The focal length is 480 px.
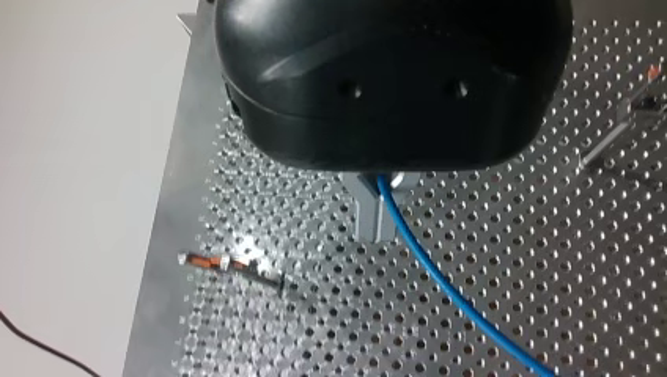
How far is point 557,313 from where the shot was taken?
0.411 m

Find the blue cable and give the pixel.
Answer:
(449, 289)

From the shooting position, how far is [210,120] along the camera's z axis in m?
0.504

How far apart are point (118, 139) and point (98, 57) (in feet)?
0.383

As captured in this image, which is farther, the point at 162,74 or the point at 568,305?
the point at 162,74

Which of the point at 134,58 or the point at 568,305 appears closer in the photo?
the point at 568,305

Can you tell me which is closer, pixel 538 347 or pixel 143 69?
pixel 538 347

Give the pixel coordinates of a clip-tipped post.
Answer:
(236, 264)

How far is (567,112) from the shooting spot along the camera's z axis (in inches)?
17.97

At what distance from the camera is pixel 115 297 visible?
49.5cm

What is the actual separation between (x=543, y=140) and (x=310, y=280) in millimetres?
257

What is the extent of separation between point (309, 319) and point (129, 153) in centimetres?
27.5

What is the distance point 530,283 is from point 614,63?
9.17 inches

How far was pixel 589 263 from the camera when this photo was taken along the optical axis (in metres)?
0.419

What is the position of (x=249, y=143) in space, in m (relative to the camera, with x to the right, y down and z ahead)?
(-0.092, -0.061, 0.488)

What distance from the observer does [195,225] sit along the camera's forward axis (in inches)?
18.72

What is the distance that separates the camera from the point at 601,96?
457 millimetres

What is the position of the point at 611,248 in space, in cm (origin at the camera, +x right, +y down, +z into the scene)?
(24.1, 4.0, 42.5)

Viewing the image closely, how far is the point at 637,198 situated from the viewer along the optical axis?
0.427m
